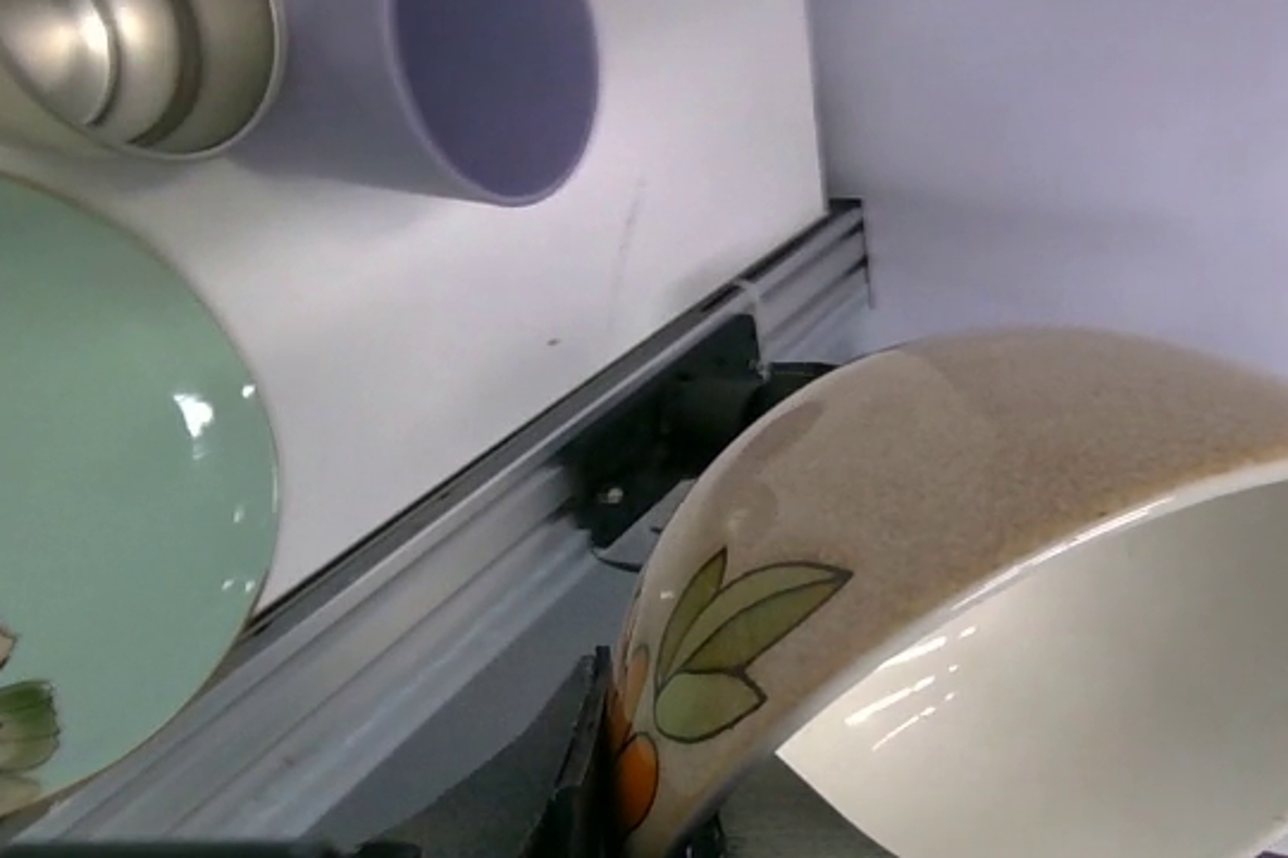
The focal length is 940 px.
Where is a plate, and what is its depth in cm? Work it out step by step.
Location: (103, 427)
Edges: (106, 222), (106, 766)
Size in the image = 766 − 222 = 544 px
Actual size ≈ 18.3 cm
Depth = focal length × actual size / size in the image = 940 × 18.3 / 544 = 31.6 cm
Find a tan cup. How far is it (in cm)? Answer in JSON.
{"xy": [1062, 597], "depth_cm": 15.4}
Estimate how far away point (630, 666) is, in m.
0.107
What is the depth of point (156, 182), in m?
0.318
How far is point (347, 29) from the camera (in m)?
0.251
